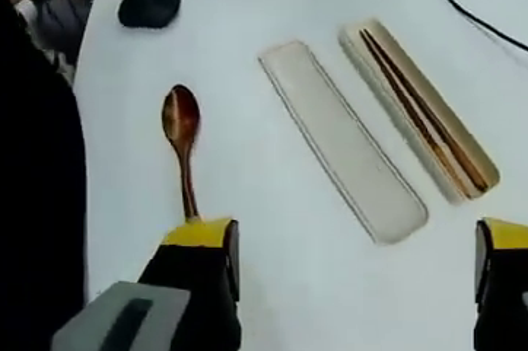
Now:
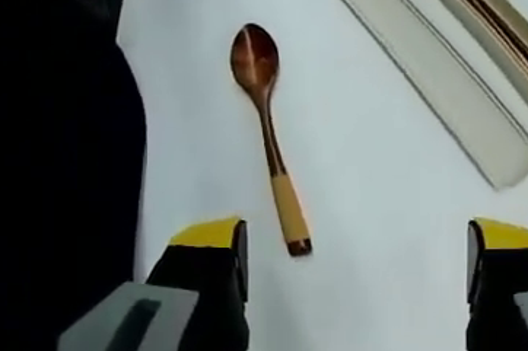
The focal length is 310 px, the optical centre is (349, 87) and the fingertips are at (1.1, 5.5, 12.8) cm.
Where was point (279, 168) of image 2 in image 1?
[193, 215]
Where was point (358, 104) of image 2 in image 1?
[261, 164]
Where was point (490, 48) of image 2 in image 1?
[394, 113]
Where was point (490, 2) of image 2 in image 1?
[401, 66]
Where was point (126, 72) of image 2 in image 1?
[76, 116]
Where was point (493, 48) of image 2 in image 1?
[396, 113]
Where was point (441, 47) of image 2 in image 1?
[344, 113]
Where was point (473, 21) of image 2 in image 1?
[380, 86]
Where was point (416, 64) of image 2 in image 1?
[318, 130]
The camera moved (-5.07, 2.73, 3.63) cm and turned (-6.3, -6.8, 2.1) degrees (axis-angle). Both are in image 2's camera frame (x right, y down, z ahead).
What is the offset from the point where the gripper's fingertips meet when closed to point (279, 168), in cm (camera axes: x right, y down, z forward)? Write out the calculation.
Same point in image 1: (193, 215)
Lens distortion: too large to triangulate
Depth ≈ 19.8 cm
Right of the camera ≈ -4.7 cm
Down from the camera ≈ 5.4 cm
From the fingertips = (right, down, depth) − fingertips = (-4.7, 5.4, 19.8) − (1.1, 5.5, 12.8) = (-5.8, -0.1, 7.0) cm
Between the fingers? no
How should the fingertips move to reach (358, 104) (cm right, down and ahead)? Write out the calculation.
Same point in image 1: (261, 164)
Lens distortion: too large to triangulate
Depth ≈ 23.5 cm
Right of the camera = (x − centre x) × depth ÷ focal length = (358 − 349) × 23.5 ÷ 310 = 0.7 cm
Down from the camera = (y − centre y) × depth ÷ focal length = (104 − 87) × 23.5 ÷ 310 = 1.3 cm
From the fingertips = (right, down, depth) − fingertips = (0.7, 1.3, 23.5) − (1.1, 5.5, 12.8) = (-0.4, -4.2, 10.7) cm
Between the fingers? no
